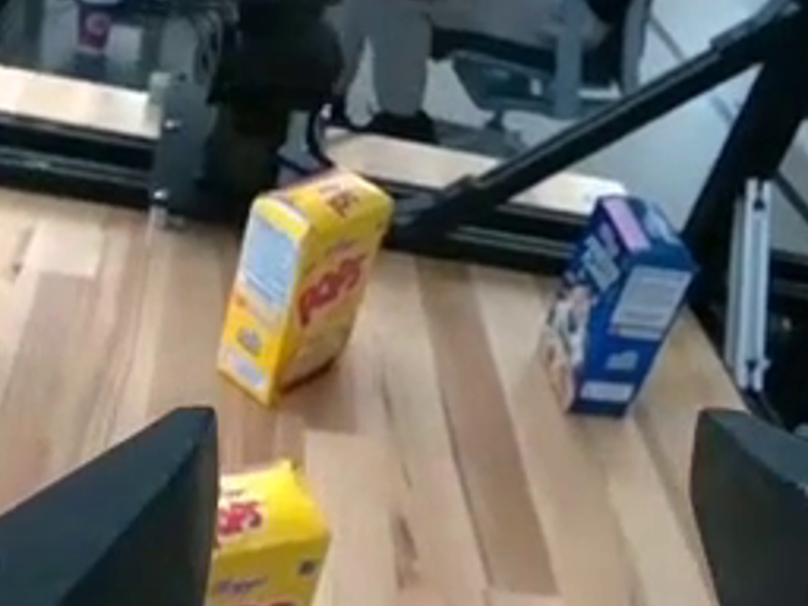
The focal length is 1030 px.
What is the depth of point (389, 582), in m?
0.509
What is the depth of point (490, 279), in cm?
77.4
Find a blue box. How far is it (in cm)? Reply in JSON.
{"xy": [632, 269], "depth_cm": 59.7}
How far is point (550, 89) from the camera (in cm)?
259.6
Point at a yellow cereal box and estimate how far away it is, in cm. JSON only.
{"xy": [317, 228], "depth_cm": 53.3}
